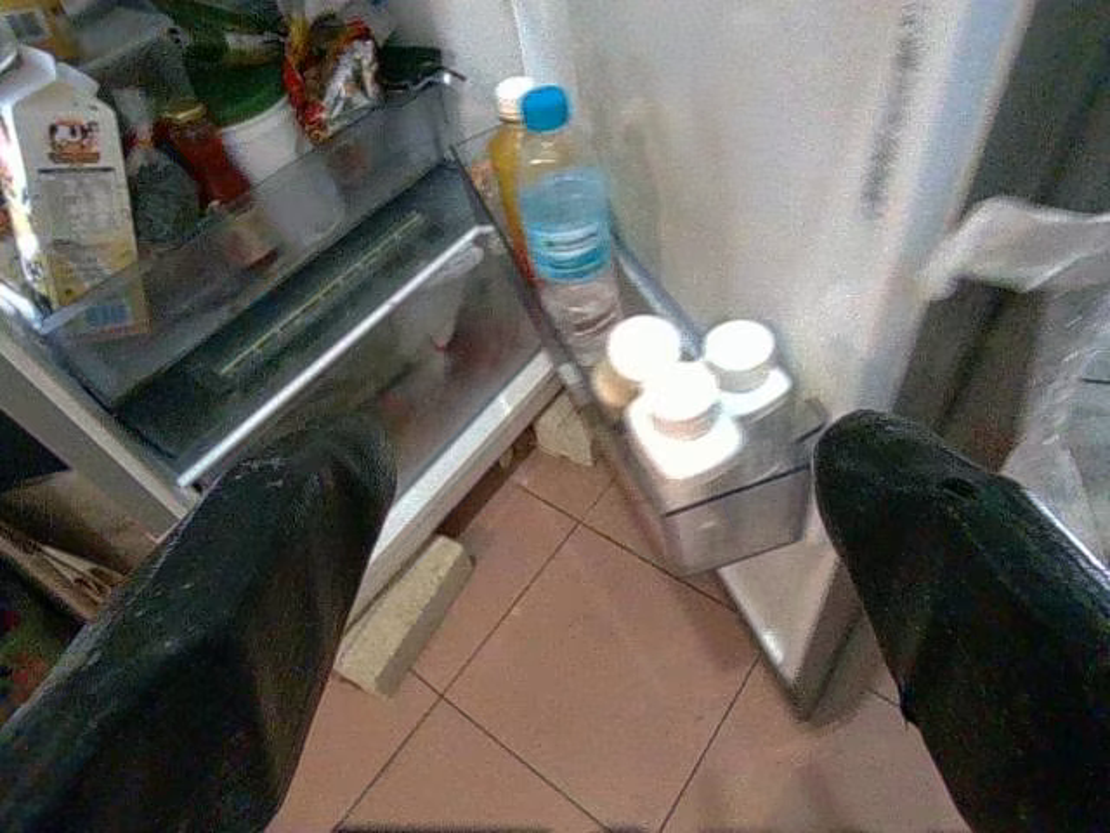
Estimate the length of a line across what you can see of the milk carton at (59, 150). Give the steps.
Physical span ≈ 17.6 cm
Endpoints: (44, 53), (82, 293)
Apparent span = sqrt((82 - 44)^2 + (293 - 53)^2) = 243 px
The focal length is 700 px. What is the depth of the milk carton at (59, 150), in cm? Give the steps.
Distance = focal length * physical span / apparent span = 700 * 17.6 / 243 = 50.7 cm
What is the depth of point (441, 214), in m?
0.79
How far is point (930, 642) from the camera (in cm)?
7.2
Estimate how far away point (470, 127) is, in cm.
77.0
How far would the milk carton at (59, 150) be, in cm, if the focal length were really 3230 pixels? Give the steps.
Distance = focal length * physical span / apparent span = 3230 * 17.6 / 243 = 233.9 cm
